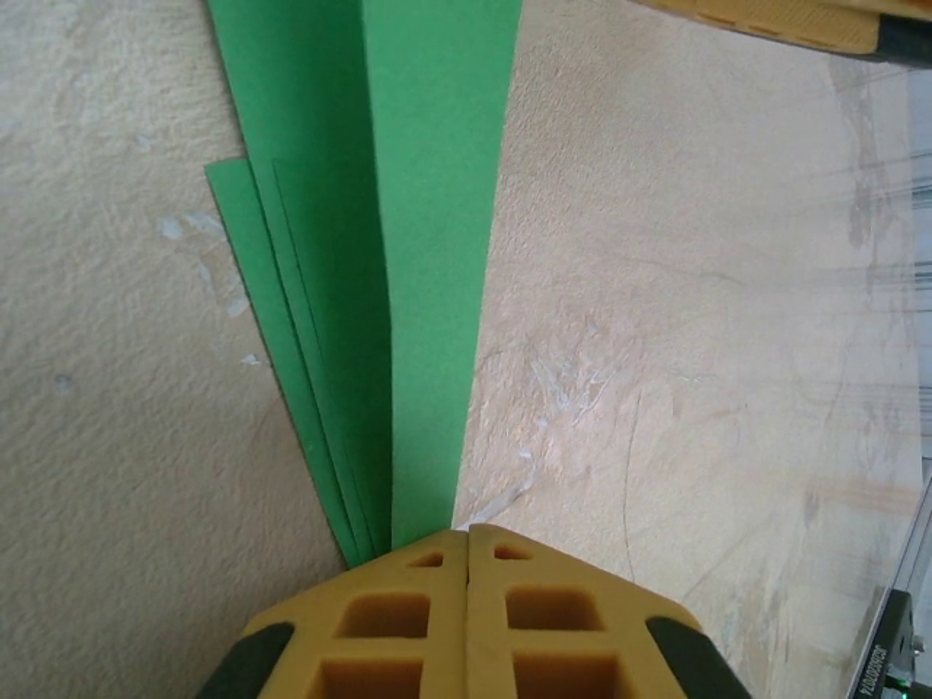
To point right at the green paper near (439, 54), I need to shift 0.2 in to the left and 2.9 in up.
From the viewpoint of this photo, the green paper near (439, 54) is 3.0 in away.
